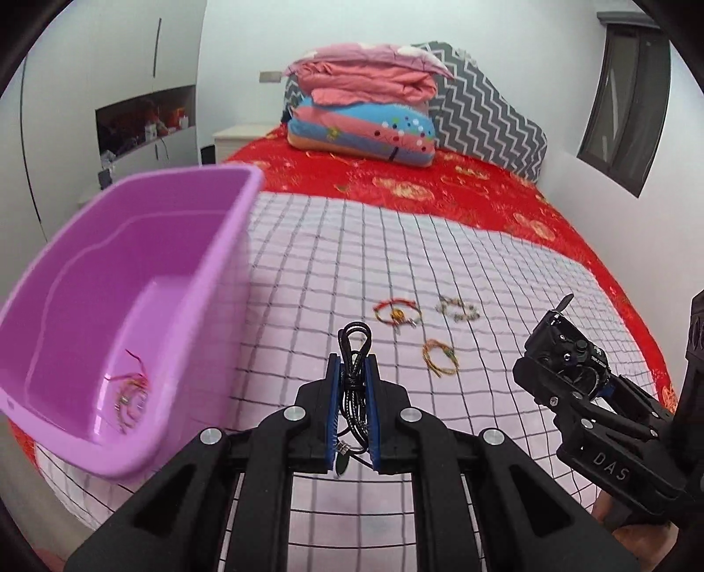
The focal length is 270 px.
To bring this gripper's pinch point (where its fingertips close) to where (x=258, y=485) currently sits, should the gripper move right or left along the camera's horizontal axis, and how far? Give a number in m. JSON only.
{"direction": "left", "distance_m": 0.021}

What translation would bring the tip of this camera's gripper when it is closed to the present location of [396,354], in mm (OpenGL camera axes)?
(60, -48, -229)

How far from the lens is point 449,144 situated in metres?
1.476

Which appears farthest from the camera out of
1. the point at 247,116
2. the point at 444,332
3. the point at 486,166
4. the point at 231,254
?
the point at 247,116

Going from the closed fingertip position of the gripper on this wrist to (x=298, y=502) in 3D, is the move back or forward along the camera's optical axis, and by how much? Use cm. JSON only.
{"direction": "forward", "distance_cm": 7.3}

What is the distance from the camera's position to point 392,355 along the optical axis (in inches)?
14.12

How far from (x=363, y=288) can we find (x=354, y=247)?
114mm

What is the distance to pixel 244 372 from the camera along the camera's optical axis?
0.298 metres

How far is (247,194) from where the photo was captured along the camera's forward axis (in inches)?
9.39

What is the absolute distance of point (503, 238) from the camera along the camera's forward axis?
708 millimetres

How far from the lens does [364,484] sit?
23.0 cm

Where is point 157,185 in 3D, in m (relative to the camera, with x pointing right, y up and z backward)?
(-0.279, 0.154, -0.287)

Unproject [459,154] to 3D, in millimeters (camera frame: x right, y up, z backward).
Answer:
(691, 903, -1482)

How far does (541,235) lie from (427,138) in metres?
0.600

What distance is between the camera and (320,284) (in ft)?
1.409

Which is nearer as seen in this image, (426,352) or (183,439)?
(183,439)

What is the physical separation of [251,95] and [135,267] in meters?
1.898

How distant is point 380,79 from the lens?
2.687 feet

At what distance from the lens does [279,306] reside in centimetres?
38.2

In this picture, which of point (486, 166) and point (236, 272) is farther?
point (486, 166)

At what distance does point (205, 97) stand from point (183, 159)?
0.545 meters

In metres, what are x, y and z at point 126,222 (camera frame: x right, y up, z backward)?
(-0.340, 0.107, -0.287)

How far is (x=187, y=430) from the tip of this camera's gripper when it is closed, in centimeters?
12.2

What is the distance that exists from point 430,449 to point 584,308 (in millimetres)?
765

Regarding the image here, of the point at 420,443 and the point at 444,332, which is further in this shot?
the point at 444,332

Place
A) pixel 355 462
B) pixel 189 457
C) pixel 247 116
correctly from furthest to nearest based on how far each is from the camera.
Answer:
pixel 247 116 → pixel 355 462 → pixel 189 457

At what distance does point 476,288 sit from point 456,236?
0.661 feet
